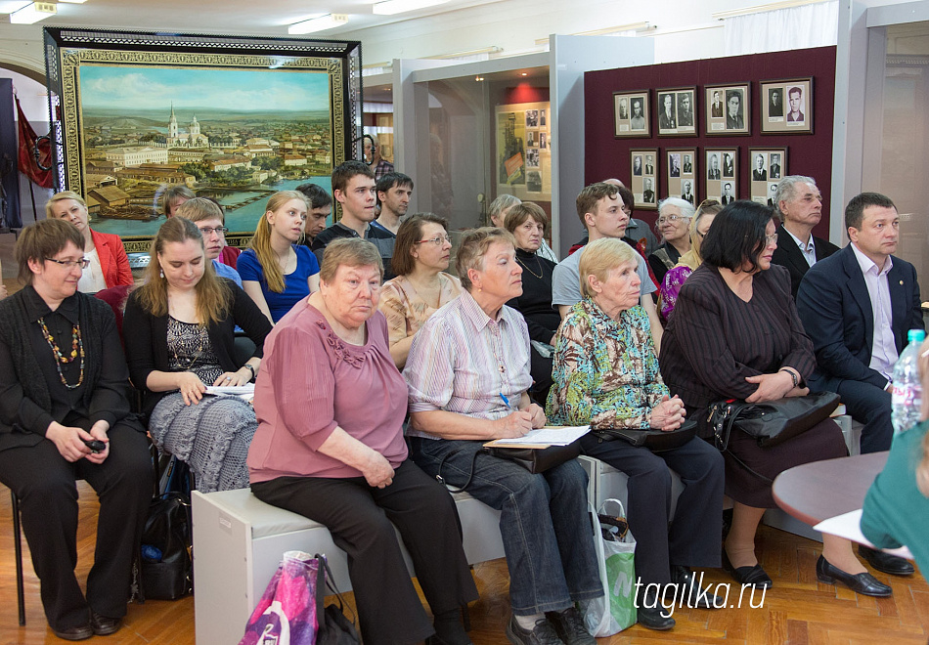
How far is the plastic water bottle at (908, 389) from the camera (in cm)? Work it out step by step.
Endpoints: (909, 330), (903, 431)
Actual size: about 22.8 cm
Apparent size = sqrt((909 - 903)^2 + (431 - 330)^2) = 101 px
Focal length: about 950 px
Depth = focal length * actual size / apparent size = 950 * 22.8 / 101 = 214.5 cm
